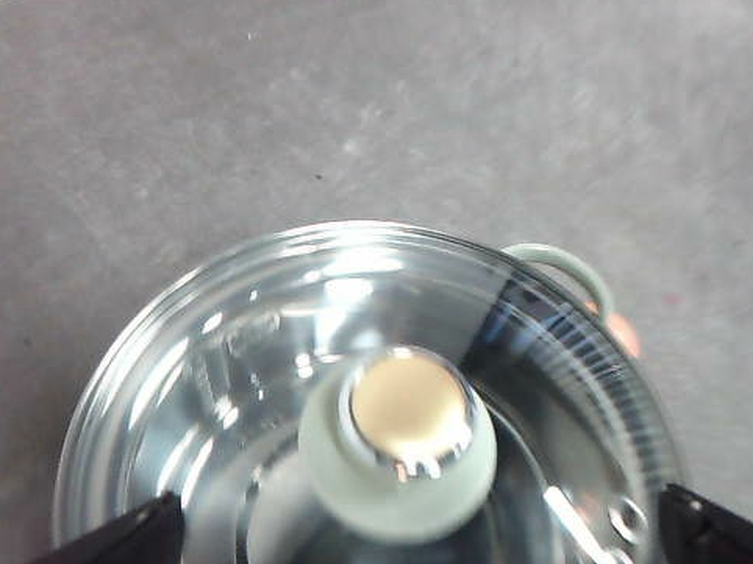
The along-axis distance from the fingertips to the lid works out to 3.5 inches.
